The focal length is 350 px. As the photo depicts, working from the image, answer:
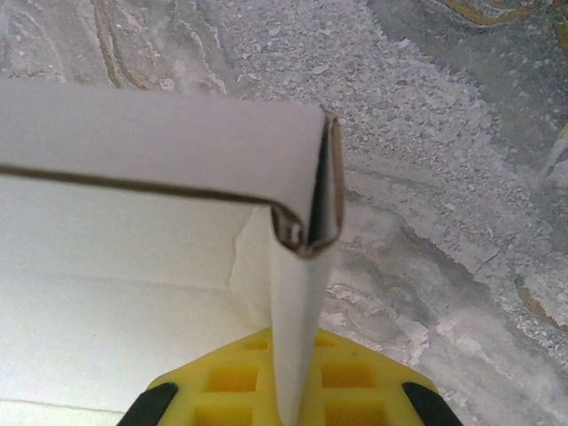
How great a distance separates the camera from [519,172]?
0.371 feet

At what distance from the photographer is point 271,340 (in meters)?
0.08

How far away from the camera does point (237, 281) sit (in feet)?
0.39

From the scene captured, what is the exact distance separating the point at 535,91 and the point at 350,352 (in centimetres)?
10.2

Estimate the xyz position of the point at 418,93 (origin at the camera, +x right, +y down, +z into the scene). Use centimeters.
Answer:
(4.6, -4.1, 11.8)

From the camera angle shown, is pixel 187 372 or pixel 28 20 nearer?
pixel 187 372

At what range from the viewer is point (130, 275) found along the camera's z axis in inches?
4.90

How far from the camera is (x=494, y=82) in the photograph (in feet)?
0.37

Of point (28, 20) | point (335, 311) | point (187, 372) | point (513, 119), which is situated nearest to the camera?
point (187, 372)

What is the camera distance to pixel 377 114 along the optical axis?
123 mm

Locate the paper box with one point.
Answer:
[297, 311]

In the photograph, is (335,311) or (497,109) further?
(335,311)

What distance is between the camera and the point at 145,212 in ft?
0.38

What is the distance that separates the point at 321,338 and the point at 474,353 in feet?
0.24

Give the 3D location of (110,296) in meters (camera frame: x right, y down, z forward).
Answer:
(-0.066, 0.031, 0.129)

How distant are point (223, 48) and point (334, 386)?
0.12 m

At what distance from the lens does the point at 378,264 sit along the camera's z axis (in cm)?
12.8

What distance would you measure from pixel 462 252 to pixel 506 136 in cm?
4.1
